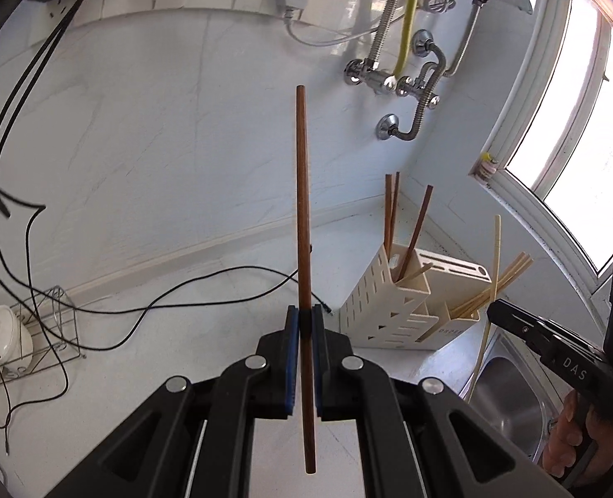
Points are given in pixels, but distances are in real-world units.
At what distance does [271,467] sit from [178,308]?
0.910ft

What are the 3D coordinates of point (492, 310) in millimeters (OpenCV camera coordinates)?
(150, 49, 162)

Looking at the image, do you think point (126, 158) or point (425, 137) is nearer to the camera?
point (126, 158)

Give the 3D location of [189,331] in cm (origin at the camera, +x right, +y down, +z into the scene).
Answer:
(-17.9, 12.5, 34.6)

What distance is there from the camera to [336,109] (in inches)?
14.76

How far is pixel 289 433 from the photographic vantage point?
0.908 feet

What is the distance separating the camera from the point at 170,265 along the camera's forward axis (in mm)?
394

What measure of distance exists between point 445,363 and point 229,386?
0.480 meters

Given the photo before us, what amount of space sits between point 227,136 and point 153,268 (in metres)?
0.247

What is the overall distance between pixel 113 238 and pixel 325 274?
38.1 cm

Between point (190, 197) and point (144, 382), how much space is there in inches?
11.07

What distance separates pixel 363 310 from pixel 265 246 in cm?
24.5

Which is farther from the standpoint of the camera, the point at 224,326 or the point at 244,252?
the point at 244,252

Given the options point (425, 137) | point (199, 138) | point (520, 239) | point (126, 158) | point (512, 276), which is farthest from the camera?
point (425, 137)

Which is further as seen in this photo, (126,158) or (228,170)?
(228,170)

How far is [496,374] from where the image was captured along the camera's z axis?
0.426 m

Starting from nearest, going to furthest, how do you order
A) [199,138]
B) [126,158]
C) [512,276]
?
[126,158] → [199,138] → [512,276]

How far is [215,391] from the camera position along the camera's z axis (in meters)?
0.063

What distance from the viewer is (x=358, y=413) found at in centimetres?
6.3

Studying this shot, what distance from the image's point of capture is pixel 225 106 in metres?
0.272

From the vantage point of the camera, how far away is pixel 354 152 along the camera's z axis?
485mm

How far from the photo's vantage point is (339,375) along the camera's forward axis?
2.94 inches

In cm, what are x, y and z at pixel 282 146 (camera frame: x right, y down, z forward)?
(-3.8, -16.1, 37.5)
